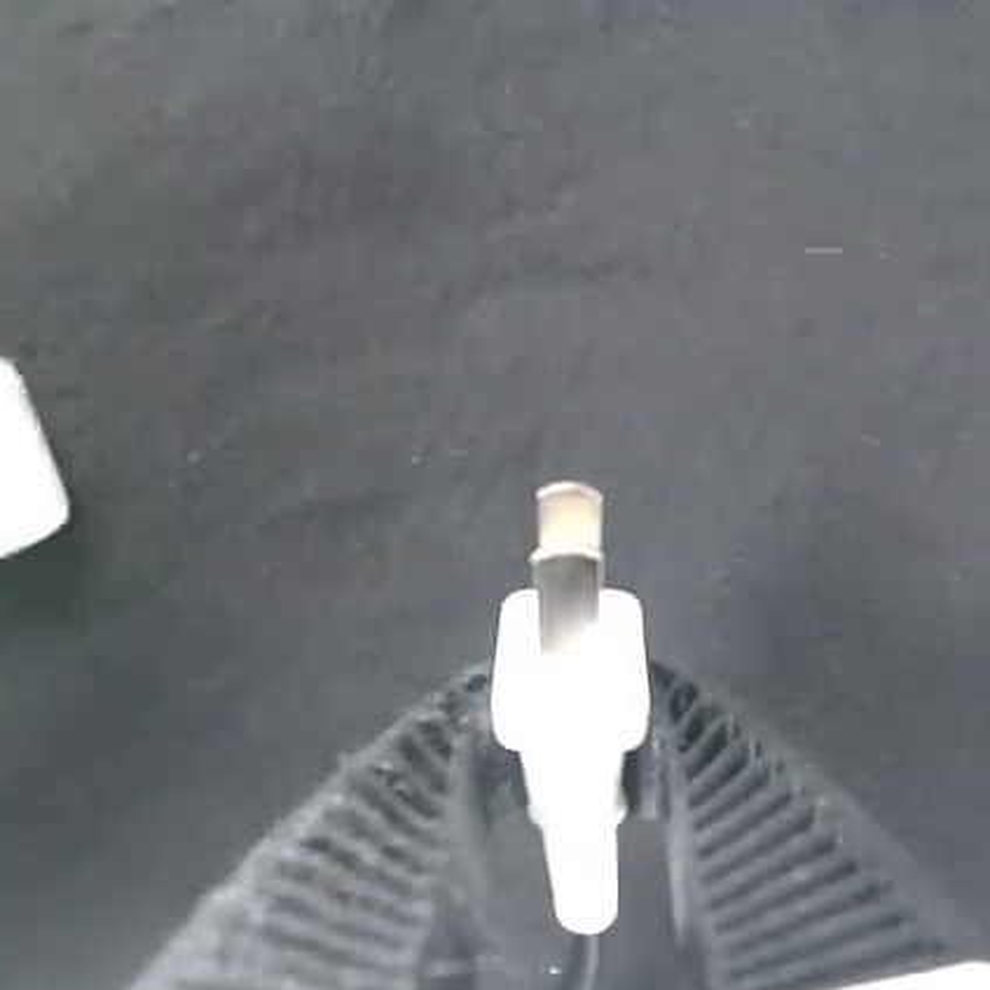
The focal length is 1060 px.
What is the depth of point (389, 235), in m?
0.17
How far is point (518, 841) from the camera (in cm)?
17.1
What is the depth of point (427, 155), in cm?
17.1
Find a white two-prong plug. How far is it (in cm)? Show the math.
Location: (569, 668)
Opposite edges: (492, 709), (649, 709)
Size in pixels = 649 - 492 = 157 px
Real size ~ 1.7 cm
Depth = focal length * real size / size in pixels = 1060 * 1.7 / 157 = 11.5 cm
